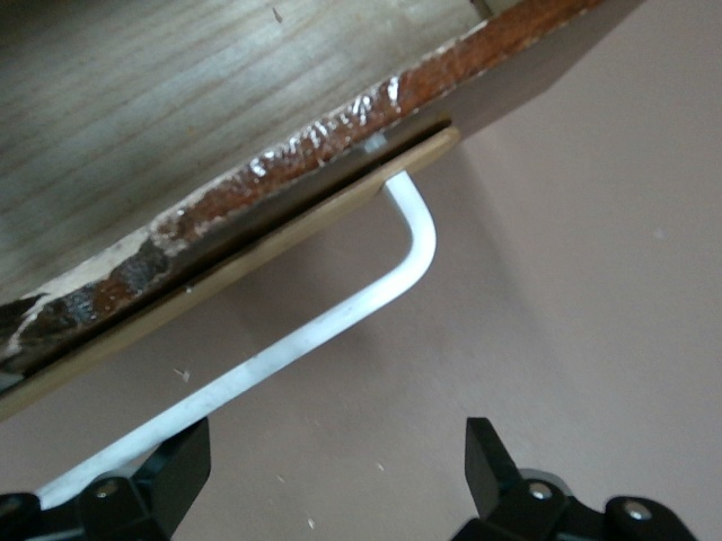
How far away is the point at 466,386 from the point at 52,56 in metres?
0.297

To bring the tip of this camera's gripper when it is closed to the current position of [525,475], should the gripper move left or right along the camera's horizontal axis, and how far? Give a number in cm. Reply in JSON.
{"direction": "right", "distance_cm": 5.4}

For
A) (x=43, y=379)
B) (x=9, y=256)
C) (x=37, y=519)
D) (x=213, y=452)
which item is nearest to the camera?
(x=37, y=519)

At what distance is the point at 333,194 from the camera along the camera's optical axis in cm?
13.8

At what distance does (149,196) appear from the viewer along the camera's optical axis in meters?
0.228

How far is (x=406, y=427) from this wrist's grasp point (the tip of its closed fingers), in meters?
0.122

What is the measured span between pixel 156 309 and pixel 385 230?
7.02 inches

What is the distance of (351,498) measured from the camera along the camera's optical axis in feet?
0.889

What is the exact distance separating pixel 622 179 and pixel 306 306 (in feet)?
0.743

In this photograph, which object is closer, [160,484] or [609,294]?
[160,484]

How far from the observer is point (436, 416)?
0.908ft

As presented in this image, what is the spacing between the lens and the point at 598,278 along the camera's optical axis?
287mm

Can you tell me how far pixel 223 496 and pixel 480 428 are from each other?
0.198m

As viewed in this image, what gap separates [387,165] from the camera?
13.7 cm

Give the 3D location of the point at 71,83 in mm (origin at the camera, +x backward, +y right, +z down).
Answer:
(-226, -153, -100)

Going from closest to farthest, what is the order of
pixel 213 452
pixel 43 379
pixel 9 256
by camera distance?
pixel 43 379
pixel 9 256
pixel 213 452

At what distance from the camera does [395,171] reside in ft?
0.452

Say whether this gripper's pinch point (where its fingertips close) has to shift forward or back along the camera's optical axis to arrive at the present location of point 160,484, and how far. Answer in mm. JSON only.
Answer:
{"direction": "back", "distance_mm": 49}

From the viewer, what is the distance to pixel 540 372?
0.281m

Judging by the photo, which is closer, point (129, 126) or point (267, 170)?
point (267, 170)

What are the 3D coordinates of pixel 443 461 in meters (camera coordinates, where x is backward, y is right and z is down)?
(-0.275, 0.050, 0.118)

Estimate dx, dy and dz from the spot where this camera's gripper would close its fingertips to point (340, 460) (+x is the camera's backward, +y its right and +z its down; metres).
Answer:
(-0.108, -0.005, 0.053)

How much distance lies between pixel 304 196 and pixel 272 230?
2.1 centimetres

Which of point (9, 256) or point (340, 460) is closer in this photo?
point (9, 256)

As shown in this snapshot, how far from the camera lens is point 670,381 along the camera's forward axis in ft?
0.934

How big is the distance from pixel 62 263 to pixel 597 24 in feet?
0.839

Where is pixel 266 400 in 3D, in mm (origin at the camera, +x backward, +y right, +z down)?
(-273, -61, 78)
